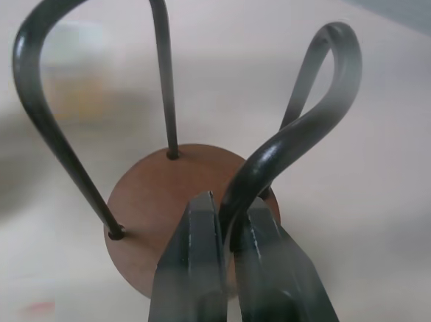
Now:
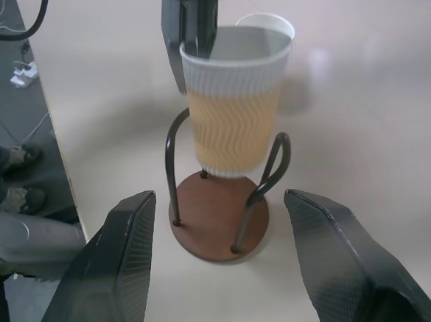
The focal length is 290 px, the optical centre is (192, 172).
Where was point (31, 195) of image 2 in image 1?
out of view
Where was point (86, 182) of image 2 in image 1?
out of view
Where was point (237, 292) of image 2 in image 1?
out of view
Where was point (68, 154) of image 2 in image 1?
out of view
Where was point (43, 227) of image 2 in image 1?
out of view
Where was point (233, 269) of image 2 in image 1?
out of view
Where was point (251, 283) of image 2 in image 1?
out of view
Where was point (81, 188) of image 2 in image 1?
out of view
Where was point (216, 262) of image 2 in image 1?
out of view
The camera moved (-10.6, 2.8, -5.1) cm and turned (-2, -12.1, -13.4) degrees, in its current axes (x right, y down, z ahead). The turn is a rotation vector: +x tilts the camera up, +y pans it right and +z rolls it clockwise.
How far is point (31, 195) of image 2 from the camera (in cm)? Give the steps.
Match in image 1: out of view, so can't triangulate
Depth by eye ≈ 107.7 cm
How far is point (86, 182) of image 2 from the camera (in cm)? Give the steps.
Match in image 1: out of view, so can't triangulate
Depth by eye ≈ 33.5 cm
